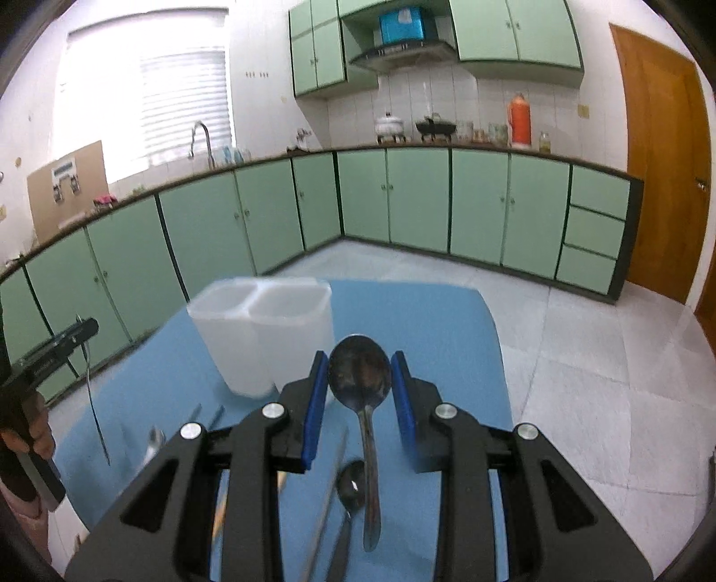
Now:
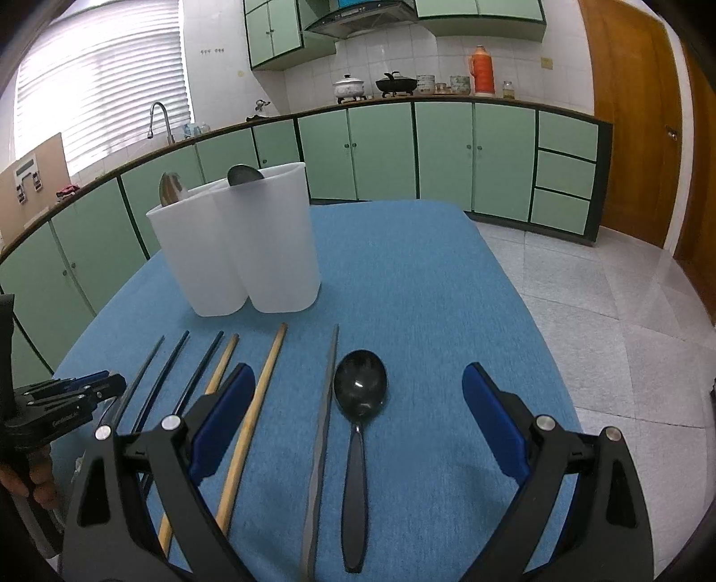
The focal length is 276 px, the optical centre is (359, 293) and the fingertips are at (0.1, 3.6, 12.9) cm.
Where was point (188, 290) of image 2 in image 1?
[224, 370]
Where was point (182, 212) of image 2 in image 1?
[223, 325]
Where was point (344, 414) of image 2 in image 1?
[342, 504]
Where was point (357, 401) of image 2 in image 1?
[352, 499]
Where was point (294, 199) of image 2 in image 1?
[320, 330]
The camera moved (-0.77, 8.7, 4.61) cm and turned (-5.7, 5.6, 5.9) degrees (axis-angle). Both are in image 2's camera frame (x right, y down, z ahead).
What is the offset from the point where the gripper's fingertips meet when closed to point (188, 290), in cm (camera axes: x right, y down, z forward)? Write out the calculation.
Match in image 1: (224, 370)
Lens distortion: too large to triangulate
Depth by eye ≈ 23.8 cm
Right of the camera ≈ -17.2 cm
Down from the camera ≈ -0.3 cm
From the fingertips = (right, down, depth) - fingertips = (-17.2, -0.3, 23.8) - (0.1, 3.6, 12.9) = (-17.3, -3.9, 10.9) cm
If I closed now, would that point be between the fingertips? no
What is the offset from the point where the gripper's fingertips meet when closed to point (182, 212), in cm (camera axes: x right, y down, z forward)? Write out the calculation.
Match in image 1: (223, 325)
Lens distortion: too large to triangulate
Depth by eye ≈ 18.5 cm
Right of the camera ≈ -14.6 cm
Down from the camera ≈ -6.7 cm
From the fingertips = (right, down, depth) - fingertips = (-14.6, -6.7, 18.5) - (0.1, 3.6, 12.9) = (-14.7, -10.3, 5.6) cm
If I closed now, would that point be between the fingertips? no
